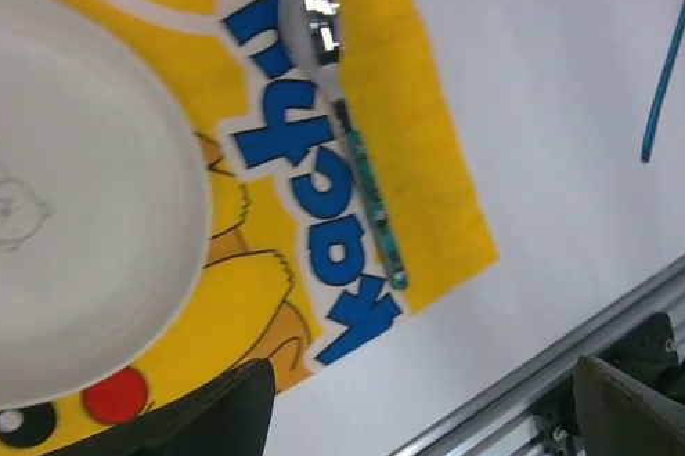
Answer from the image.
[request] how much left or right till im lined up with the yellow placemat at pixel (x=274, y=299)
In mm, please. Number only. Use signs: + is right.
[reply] -95
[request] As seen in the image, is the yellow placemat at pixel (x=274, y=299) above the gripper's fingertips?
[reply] yes
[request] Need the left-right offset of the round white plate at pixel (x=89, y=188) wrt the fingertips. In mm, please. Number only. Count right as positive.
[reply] -177
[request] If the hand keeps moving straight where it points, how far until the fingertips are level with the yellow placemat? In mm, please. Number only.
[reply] 145
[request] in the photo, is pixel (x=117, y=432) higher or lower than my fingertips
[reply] lower
